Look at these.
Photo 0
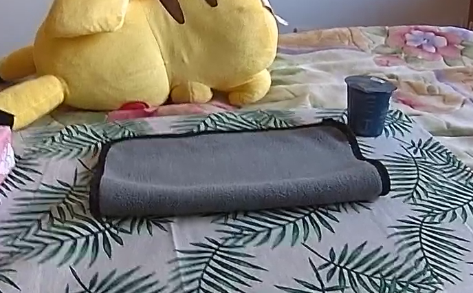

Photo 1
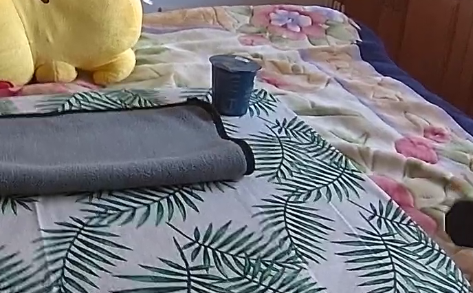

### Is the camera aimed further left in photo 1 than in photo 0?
no

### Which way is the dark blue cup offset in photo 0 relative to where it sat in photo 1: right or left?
right

